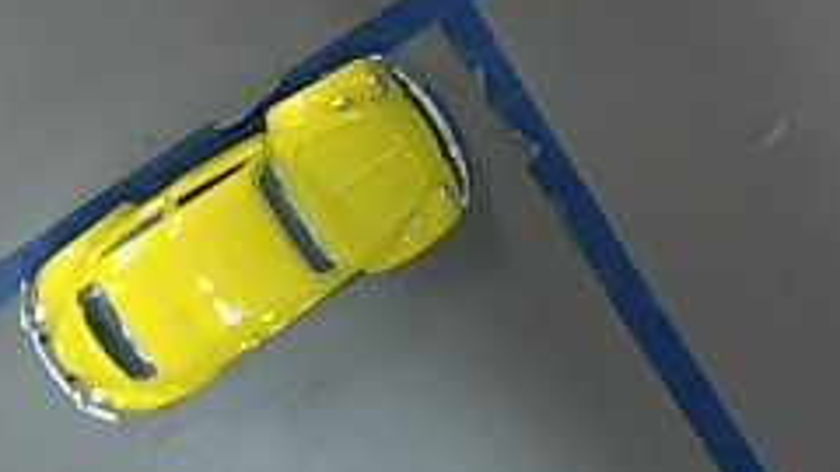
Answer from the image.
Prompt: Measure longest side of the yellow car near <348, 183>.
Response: 11.5 centimetres

